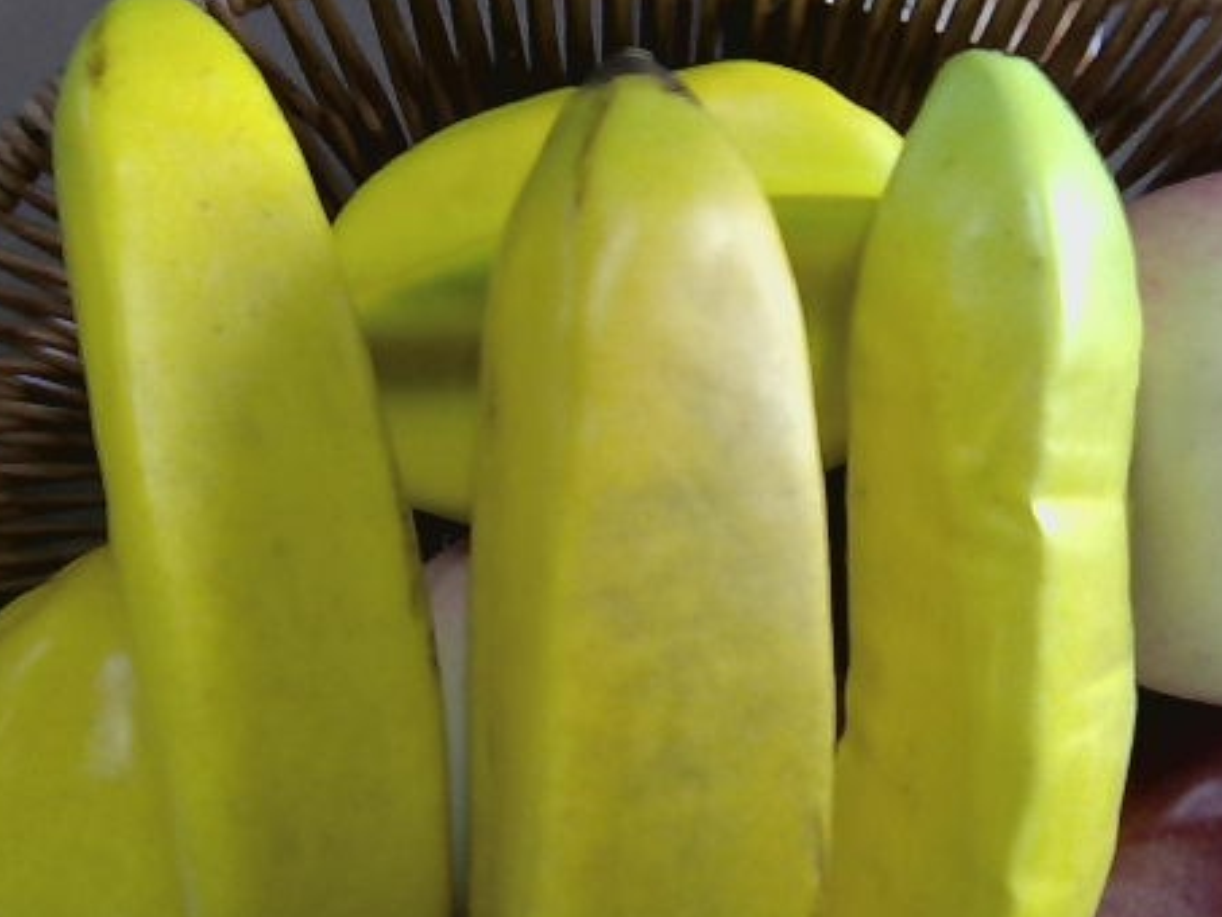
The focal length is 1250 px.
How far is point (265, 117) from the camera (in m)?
0.171
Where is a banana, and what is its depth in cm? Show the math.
Location: (985, 745)
Edge pixels: (851, 569), (1125, 586)
Size in the image = √((1125 − 851)² + (586 − 569)²) = 275 px
Physical size ≈ 3.3 cm
Depth = focal length × physical size / size in the image = 1250 × 3.3 / 275 = 15.0 cm
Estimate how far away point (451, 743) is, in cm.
16.3
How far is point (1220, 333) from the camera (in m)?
0.163
